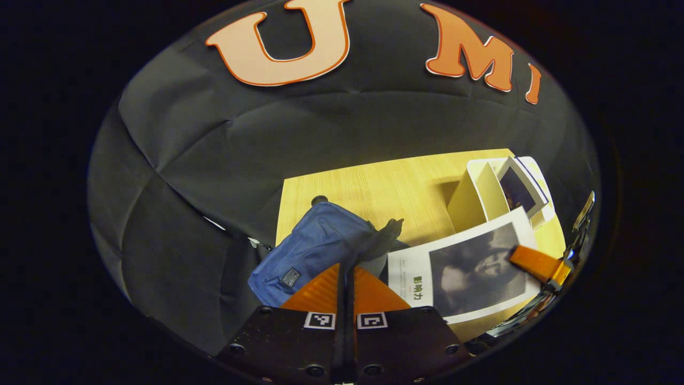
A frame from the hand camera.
Prompt: When you look at this photo, can you tell me which of the two, the blue schoolbag at [315, 246] or the wooden table at [385, 182], is positioned farther away from the camera that took it?
Response: The wooden table is the more distant one.

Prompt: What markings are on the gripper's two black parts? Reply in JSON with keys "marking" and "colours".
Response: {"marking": "square fiducial tags", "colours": ["black", "white"]}

Prompt: Estimate the distance between the camera and point [263, 99].
Response: Depth: 0.323 m.

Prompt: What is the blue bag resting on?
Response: The pale wooden table

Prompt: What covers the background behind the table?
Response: Black cloth-like material

